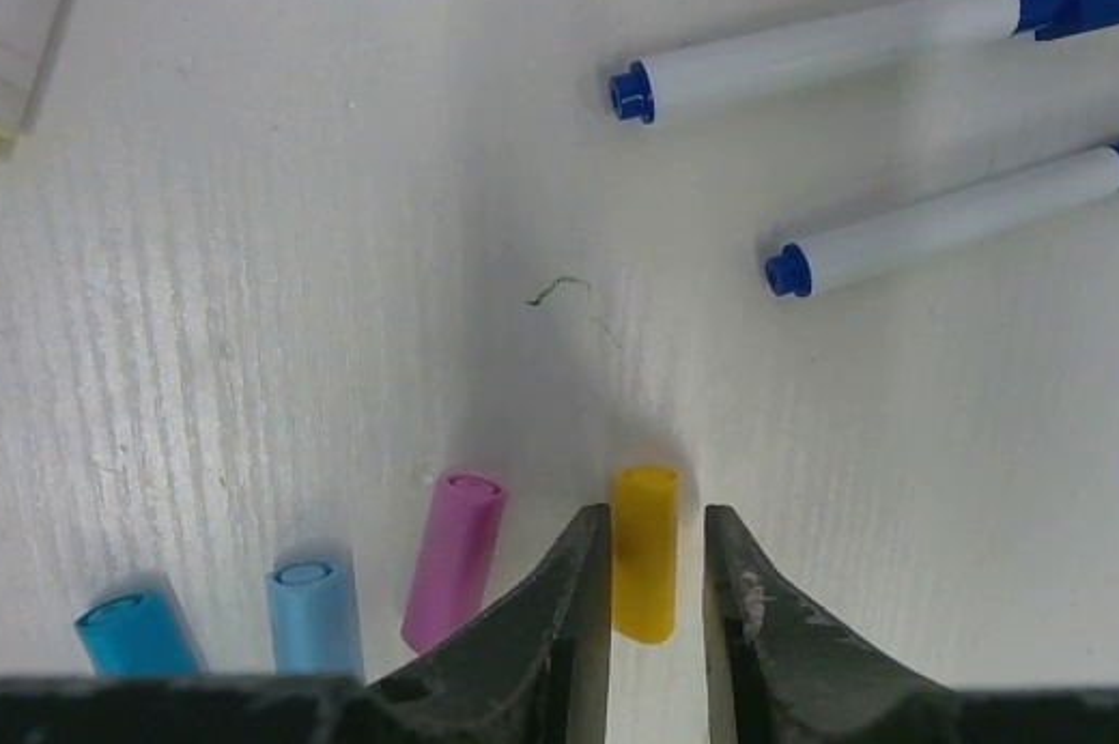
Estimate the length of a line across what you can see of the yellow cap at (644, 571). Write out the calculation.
Real span ~ 3.3 cm
Opposite edges: (644, 467), (644, 641)
Span in the image = 641 - 467 = 174 px
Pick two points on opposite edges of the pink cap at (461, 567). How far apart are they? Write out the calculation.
Real span ~ 1.2 cm
Opposite edges: (417, 556), (486, 574)
Span in the image = sqrt((486 - 417)**2 + (574 - 556)**2) = 71 px
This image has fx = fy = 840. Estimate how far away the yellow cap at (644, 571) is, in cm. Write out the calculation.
Depth = focal length * real span / span in the image = 840 * 3.3 / 174 = 15.9 cm
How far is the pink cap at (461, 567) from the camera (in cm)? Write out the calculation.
Depth = focal length * real span / span in the image = 840 * 1.2 / 71 = 14.2 cm
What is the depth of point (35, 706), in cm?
3.4
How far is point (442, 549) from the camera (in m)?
0.140
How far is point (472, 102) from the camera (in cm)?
13.1
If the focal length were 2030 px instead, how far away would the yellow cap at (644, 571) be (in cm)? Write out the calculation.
Depth = focal length * real span / span in the image = 2030 * 3.3 / 174 = 38.5 cm
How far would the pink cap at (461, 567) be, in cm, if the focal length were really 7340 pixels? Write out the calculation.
Depth = focal length * real span / span in the image = 7340 * 1.2 / 71 = 124.1 cm
